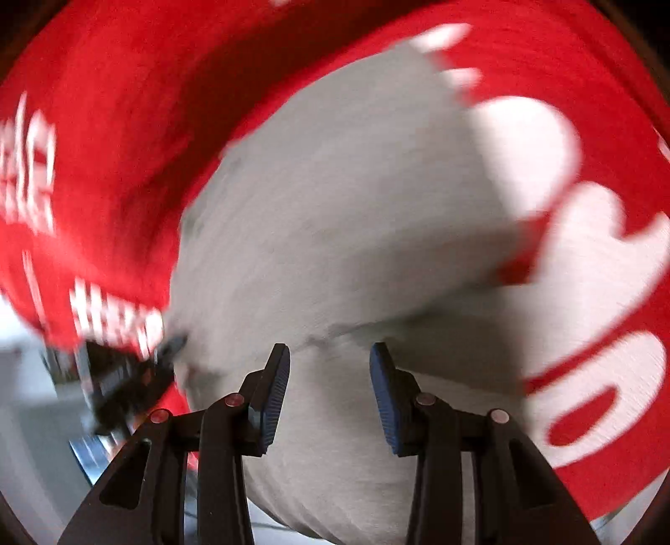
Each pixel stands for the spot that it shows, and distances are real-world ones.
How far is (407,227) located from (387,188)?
25mm

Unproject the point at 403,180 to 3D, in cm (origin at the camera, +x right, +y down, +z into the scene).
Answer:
(4.1, -5.5, 13.1)

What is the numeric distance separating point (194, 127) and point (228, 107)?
0.124 feet

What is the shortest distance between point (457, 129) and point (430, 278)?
8.2 cm

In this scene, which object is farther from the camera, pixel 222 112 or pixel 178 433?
pixel 222 112

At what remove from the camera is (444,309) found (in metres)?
0.125

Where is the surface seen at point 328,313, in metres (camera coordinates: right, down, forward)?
(0.000, 0.022, 0.167)

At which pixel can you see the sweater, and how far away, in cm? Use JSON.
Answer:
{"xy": [356, 210], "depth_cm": 15.0}

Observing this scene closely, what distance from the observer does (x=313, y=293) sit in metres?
0.174

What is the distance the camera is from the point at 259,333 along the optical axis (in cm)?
21.2

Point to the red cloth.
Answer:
[126,105]

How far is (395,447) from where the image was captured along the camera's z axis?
66 millimetres

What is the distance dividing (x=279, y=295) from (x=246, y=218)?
79 millimetres

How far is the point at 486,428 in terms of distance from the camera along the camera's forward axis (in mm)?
62

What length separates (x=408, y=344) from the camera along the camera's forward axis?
0.135 m

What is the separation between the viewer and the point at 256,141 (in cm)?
20.8

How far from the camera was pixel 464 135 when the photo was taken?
105mm

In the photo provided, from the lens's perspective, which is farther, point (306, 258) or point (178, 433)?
point (306, 258)

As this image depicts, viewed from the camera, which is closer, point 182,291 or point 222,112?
point 222,112
